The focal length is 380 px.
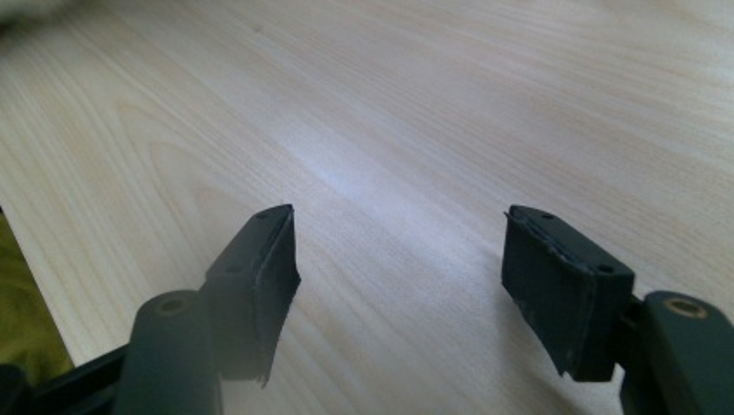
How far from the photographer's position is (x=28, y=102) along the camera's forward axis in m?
0.213

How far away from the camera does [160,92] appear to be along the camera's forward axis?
192 mm

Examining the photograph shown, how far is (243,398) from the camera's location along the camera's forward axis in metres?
0.114

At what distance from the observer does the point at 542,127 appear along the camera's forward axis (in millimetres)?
136

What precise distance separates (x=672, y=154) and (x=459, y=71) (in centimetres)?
8.1

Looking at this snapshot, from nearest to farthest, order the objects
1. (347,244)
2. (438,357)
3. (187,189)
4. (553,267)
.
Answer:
1. (553,267)
2. (438,357)
3. (347,244)
4. (187,189)

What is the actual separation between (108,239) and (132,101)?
0.080m

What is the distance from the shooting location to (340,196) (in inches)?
5.55

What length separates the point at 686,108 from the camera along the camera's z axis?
0.420 feet

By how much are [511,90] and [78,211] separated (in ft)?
0.626

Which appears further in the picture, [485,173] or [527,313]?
[485,173]

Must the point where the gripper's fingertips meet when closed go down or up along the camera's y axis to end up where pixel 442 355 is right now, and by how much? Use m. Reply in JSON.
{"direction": "down", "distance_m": 0.037}

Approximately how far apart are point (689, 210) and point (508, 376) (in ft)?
0.247

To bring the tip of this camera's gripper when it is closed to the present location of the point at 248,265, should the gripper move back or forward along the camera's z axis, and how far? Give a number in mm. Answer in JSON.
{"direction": "back", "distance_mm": 41}

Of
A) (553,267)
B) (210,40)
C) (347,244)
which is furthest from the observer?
(210,40)

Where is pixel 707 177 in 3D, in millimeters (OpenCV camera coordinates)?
(106, -9, 116)

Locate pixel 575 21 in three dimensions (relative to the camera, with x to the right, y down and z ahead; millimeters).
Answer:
(87, -77, 156)

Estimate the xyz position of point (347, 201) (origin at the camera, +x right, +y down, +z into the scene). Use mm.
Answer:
(-7, -2, 139)

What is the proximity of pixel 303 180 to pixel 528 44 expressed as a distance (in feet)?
0.356

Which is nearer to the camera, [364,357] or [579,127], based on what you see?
[364,357]

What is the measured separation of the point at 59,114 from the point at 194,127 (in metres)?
0.091

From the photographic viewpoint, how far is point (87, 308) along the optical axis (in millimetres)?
140

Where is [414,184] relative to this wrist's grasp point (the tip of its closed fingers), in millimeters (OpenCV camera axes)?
(9, -15, 24)

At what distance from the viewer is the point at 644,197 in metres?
0.117

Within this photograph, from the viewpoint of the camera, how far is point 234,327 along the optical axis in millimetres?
70

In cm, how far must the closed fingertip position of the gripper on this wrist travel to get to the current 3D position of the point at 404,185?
2.9

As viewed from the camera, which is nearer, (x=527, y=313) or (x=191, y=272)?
(x=527, y=313)
